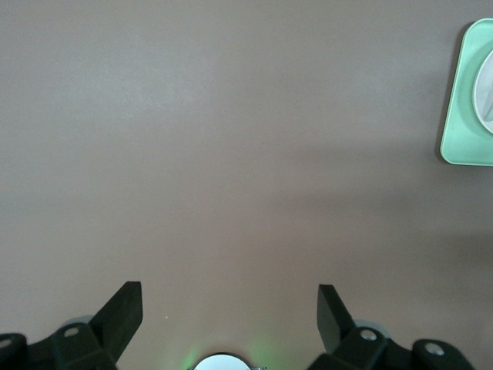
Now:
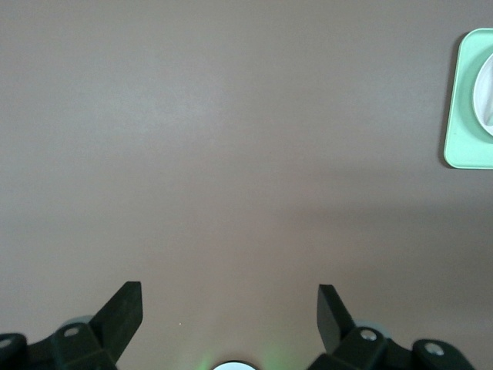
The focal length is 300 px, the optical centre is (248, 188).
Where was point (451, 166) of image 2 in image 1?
[447, 162]
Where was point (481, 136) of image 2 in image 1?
[479, 132]
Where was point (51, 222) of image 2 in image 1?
[28, 212]
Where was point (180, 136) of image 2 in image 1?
[168, 123]
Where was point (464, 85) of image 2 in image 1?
[465, 78]
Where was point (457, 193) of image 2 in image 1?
[451, 189]
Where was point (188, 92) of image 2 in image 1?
[176, 75]
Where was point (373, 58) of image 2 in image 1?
[374, 46]
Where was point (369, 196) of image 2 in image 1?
[363, 190]
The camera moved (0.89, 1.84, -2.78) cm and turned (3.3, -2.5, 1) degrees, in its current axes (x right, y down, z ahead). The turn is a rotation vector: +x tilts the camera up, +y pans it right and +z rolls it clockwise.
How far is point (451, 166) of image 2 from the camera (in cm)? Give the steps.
Same point in image 1: (447, 162)
Lens distortion: small
Without the rotation = (447, 162) rotated by (-3.3, 2.5, -1) degrees = (465, 175)
Disparity in x = 465 - 451 = 14 px
Pixels from centre = 465 - 248 = 217 px
Depth = (focal length · move right - pixels from centre · move ahead) / disparity = (300 · 0.89 - 217 · (-2.78)) / 14 = (267 - (-603.26)) / 14 = 870.26 / 14 = 62.2 cm
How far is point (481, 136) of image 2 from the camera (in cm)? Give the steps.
Same point in image 1: (479, 132)
Lens distortion: small
Without the rotation = (479, 132) rotated by (-3.3, 2.5, -1) degrees = (497, 144)
Disparity in x = 497 - 481 = 16 px
Pixels from centre = 497 - 248 = 249 px
Depth = (focal length · move right - pixels from centre · move ahead) / disparity = (300 · 0.89 - 249 · (-2.78)) / 16 = (267 - (-692.22)) / 16 = 959.22 / 16 = 60.0 cm
